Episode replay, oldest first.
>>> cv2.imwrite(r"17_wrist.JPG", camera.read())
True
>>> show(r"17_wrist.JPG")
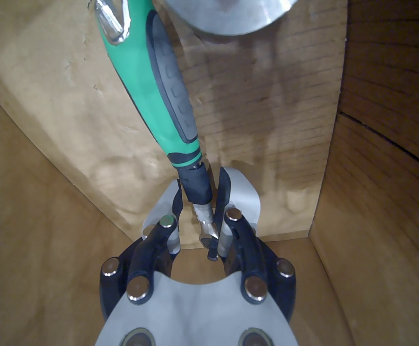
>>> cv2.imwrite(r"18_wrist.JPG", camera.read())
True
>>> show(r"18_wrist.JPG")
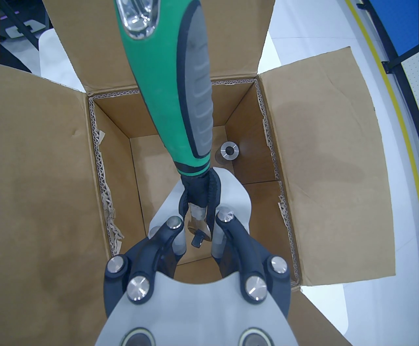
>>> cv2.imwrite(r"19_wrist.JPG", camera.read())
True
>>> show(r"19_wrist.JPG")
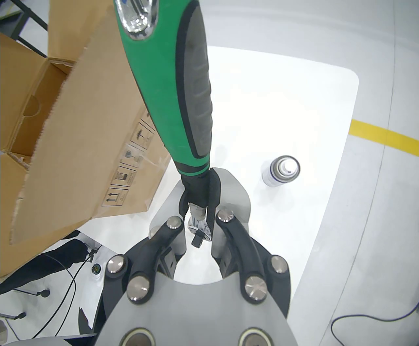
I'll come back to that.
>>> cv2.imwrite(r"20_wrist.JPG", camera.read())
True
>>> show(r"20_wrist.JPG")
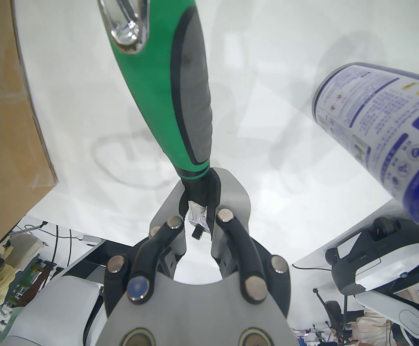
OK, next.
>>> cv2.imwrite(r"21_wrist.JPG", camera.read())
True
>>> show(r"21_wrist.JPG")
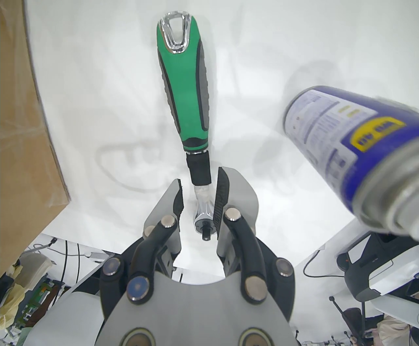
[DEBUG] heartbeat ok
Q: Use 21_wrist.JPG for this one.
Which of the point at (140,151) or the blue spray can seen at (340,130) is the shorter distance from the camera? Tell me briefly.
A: The blue spray can seen at (340,130), I think.
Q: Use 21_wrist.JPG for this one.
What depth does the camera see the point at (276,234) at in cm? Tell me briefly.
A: Maybe 21.2 cm.
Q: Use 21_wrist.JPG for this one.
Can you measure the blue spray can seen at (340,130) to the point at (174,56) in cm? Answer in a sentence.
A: They're about 9.8 cm apart.
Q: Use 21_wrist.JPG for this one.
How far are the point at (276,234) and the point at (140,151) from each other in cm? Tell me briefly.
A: Close to 20.0 cm.
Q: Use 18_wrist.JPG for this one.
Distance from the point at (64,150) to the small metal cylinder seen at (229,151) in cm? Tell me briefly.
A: roughly 26.6 cm
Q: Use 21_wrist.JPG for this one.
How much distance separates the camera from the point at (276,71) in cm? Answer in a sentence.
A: The point at (276,71) sits about 10.9 cm away.
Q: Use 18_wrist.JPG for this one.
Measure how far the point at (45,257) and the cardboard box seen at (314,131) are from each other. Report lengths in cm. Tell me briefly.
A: Best guess: 32.4 cm.
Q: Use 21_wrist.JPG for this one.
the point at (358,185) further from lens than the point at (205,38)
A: Nope.
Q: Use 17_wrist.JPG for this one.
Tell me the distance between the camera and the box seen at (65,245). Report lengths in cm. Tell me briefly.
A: Approximately 12.9 cm.
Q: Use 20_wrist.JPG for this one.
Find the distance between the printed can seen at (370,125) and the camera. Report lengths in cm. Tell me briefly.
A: Depth: 6.2 cm.
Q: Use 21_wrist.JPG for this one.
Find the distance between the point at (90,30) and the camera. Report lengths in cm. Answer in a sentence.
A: I'd estimate 10.4 cm.
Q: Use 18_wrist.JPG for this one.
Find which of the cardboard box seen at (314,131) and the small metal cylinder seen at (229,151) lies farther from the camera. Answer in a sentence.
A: It's the small metal cylinder.
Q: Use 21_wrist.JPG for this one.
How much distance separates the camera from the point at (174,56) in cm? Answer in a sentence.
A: The point at (174,56) sits about 9.2 cm away.
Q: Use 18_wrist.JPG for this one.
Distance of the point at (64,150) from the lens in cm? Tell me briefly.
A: 16.2 cm, roughly.
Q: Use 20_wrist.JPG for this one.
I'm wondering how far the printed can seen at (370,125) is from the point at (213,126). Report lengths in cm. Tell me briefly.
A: Close to 9.3 cm.
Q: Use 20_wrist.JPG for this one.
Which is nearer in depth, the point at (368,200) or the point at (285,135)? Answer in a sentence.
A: The nearer one is the point at (285,135).
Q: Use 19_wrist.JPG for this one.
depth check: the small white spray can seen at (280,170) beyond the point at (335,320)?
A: Nope.
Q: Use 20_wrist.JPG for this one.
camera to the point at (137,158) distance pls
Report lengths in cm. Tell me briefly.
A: Close to 15.7 cm.
